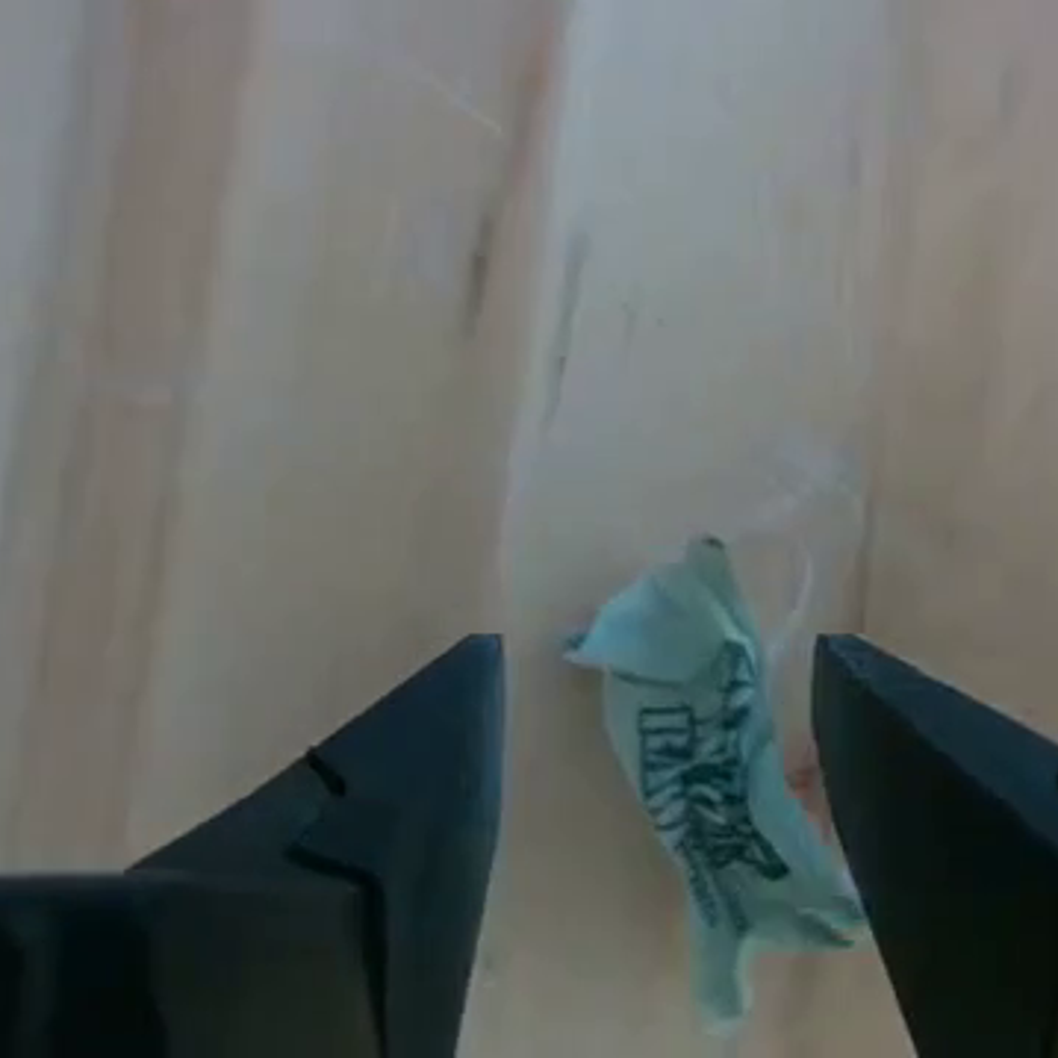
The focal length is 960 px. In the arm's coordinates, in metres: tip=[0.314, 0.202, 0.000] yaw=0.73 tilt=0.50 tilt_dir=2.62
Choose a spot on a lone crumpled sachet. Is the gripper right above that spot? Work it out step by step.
Lone crumpled sachet: pixel (699, 776)
Going straight down, the gripper lands at: (682, 684)
Error right in the image ≈ 0.002 m
Error up in the image ≈ -0.010 m
Image right, in the arm's axes = (cos(yaw), sin(yaw)) = (cos(0.73), sin(0.73)) = (0.745, 0.667)
Image up, in the arm's axes = (-sin(yaw), cos(yaw)) = (-0.667, 0.745)
Move = error right × image right + error up × image up = 0.002 × (0.745, 0.667) + (-0.010) × (-0.667, 0.745) = (0.008, -0.006) m
Target = tip + move = (0.314, 0.202) + (0.008, -0.006) = (0.322, 0.196) m
Distance to move = √(0.008² + (-0.006)²) = 0.010 m
Lined up (within 0.02 m)? 0.010 < 0.02, so yes
